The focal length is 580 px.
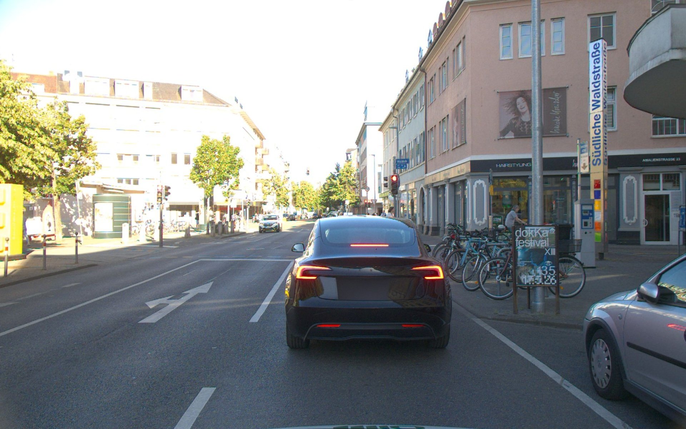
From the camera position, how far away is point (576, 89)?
2602cm

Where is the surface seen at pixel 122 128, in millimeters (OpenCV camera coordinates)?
(-30832, -10737, 78477)

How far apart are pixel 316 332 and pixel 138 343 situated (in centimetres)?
250

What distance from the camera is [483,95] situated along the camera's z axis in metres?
27.3

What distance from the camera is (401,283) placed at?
5.68 m

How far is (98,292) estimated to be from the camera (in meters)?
11.7

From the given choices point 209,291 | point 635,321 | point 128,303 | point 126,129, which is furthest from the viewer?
point 126,129

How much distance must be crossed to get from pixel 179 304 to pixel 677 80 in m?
9.57

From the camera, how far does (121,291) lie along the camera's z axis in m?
11.7

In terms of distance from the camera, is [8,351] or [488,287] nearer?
[8,351]

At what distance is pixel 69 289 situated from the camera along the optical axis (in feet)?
41.3

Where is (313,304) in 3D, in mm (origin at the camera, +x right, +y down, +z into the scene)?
(-349, 894, 5789)

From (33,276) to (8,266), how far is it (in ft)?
10.2

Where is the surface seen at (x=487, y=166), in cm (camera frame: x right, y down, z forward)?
(654, -201, 2716)

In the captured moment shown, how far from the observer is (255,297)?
34.3 ft

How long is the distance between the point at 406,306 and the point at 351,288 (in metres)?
0.61

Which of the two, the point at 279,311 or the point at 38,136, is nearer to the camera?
the point at 279,311

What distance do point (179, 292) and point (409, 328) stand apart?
21.8ft

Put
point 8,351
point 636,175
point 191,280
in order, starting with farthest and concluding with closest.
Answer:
point 636,175 > point 191,280 > point 8,351

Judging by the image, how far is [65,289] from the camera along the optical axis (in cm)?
1239

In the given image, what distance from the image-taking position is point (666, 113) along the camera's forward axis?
14.0 m

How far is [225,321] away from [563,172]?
21.6 m

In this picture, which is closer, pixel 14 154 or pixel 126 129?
pixel 14 154
